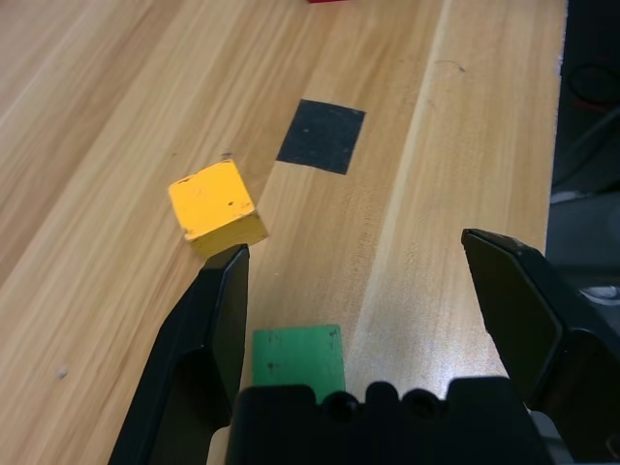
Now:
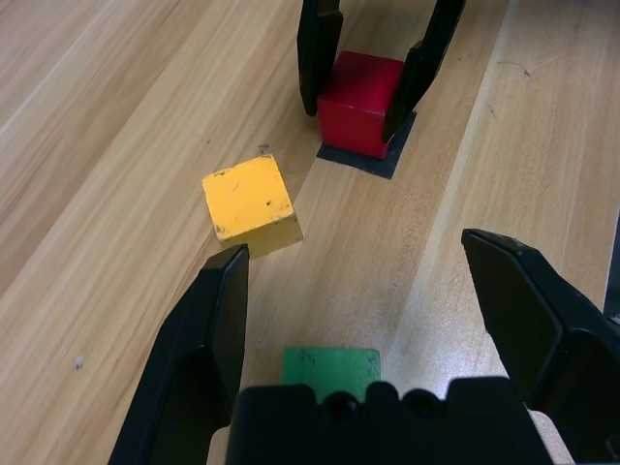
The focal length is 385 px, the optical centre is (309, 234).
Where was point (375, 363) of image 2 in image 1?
[336, 337]
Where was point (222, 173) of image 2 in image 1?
[186, 180]
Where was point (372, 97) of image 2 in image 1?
moved
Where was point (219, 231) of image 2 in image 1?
[186, 232]
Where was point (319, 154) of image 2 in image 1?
[278, 157]
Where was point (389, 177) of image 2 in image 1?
[344, 173]
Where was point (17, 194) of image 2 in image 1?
out of view
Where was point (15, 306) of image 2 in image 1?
out of view
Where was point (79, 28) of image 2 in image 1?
[42, 57]
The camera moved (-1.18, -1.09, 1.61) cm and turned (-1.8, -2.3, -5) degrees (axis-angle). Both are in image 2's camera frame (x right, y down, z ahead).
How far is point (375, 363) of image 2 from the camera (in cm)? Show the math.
Same point in image 1: (336, 337)
Lens distortion: small
Corrected for the turn = (336, 337) rotated by (1.8, 2.3, 5) degrees = (343, 327)
Disparity in y = 327 - 363 = -36 px
Pixels from centre = 327 - 234 = 93 px
Depth = (focal length * move down - pixels from centre * move ahead) / disparity = (385 * (-1.09) - 93 * 1.61) / (-36) = (-419.65 - 149.73) / (-36) = -569.38 / (-36) = 15.8 cm
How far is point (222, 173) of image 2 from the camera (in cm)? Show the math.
Same point in image 1: (186, 180)
Lens distortion: small
Corrected for the turn = (186, 180) rotated by (1.8, 2.3, 5) degrees = (208, 159)
Disparity in x = 208 - 222 = -14 px
Pixels from centre = 208 - 309 = -101 px
Depth = (focal length * move right - pixels from centre * move ahead) / disparity = (385 * (-1.18) - (-101) * 1.61) / (-14) = (-454.3 - (-162.61)) / (-14) = -291.69 / (-14) = 20.8 cm
